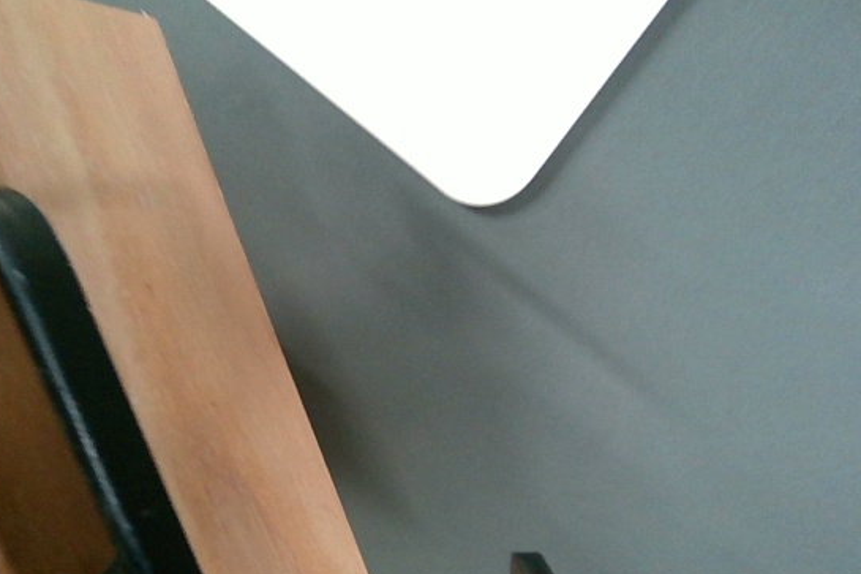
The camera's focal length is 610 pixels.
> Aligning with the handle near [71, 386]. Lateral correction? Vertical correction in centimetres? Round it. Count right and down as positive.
[-5, -5]
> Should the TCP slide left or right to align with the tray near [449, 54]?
right
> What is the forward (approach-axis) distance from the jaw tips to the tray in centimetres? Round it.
19
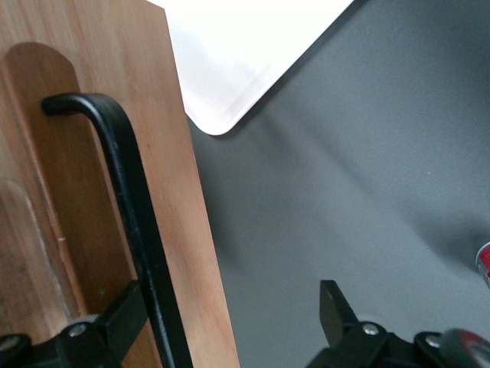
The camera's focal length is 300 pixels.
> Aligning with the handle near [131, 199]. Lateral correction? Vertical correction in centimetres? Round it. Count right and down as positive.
[-4, -5]
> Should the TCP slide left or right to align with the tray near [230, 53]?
left
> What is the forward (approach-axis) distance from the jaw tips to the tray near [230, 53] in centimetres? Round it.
22
